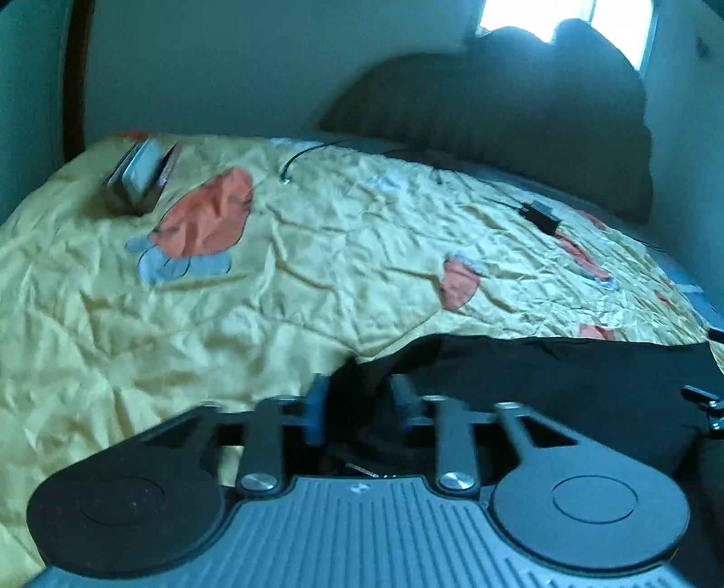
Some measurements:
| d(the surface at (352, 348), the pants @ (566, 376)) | 18.3cm |
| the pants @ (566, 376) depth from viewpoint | 24.3cm |
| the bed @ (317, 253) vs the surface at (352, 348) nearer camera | the surface at (352, 348) |
